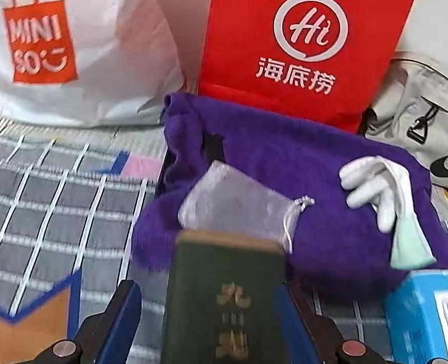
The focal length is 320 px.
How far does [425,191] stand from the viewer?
0.355 metres

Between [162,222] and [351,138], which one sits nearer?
[162,222]

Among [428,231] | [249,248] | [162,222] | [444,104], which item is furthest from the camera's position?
[444,104]

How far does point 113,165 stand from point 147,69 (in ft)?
0.358

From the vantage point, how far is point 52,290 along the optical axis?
21.3 centimetres

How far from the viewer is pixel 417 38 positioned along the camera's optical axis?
1.344 ft

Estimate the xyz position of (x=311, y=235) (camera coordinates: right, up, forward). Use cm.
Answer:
(8.7, -5.2, 30.0)

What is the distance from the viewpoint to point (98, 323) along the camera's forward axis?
0.269 feet

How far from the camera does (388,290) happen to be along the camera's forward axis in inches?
10.06

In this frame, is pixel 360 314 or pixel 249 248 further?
pixel 360 314

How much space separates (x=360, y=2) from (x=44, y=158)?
387mm

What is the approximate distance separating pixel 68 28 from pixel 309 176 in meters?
0.302

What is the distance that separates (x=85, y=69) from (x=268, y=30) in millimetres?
197

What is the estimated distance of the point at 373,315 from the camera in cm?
25.5

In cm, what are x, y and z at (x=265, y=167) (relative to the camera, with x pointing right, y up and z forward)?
(4.7, 1.7, 35.6)

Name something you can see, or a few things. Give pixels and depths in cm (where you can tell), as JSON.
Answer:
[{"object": "blue box", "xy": [433, 319], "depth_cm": 20.0}, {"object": "red paper bag", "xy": [306, 38], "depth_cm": 32.2}, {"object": "dark green book", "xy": [224, 323], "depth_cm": 16.9}, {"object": "grey mesh pouch", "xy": [233, 205]}, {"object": "purple towel", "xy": [326, 228], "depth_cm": 31.3}, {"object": "white Miniso bag", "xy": [70, 21], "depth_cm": 22.6}]

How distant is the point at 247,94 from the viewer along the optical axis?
0.384 m

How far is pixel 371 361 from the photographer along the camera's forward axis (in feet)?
0.215
